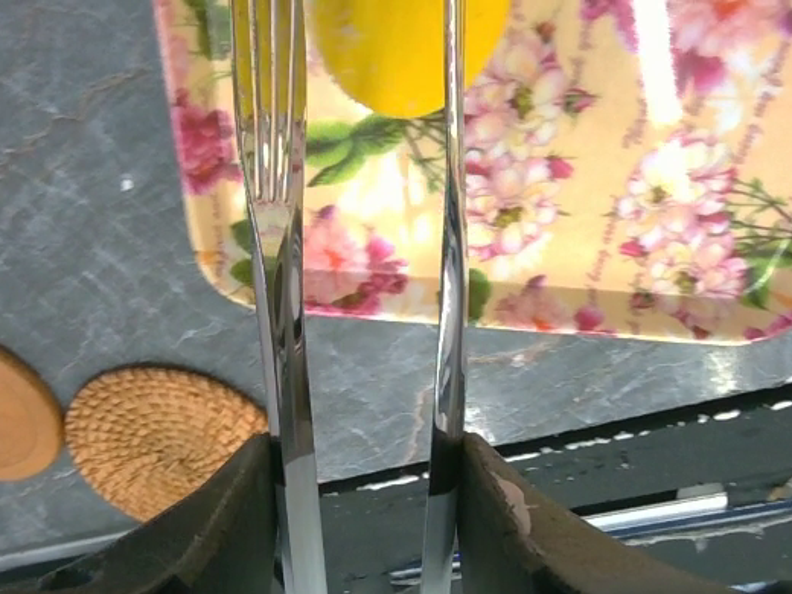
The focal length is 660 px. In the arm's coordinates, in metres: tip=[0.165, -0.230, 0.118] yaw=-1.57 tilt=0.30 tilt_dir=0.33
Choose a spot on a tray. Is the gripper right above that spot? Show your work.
Tray: pixel (623, 250)
Going straight down, the gripper lands at: (397, 252)
Offset right in the picture: about 0.079 m
Offset up in the picture: about 0.004 m
Picture right, in the arm's axes = (cos(yaw), sin(yaw)) = (cos(-1.57), sin(-1.57)) = (0.001, -1.000)
Picture up, in the arm's axes = (-sin(yaw), cos(yaw)) = (1.000, 0.001)
Move = offset right * picture right + offset up * picture up = 0.079 * (0.001, -1.000) + 0.004 * (1.000, 0.001) = (0.004, -0.079) m
New position = tip + move = (0.165, -0.230) + (0.004, -0.079) = (0.169, -0.309) m
Distance to move = sqrt(0.004^2 + (-0.079)^2) = 0.079 m
Lined up (within 0.02 m)? 0.079 >= 0.02, so no
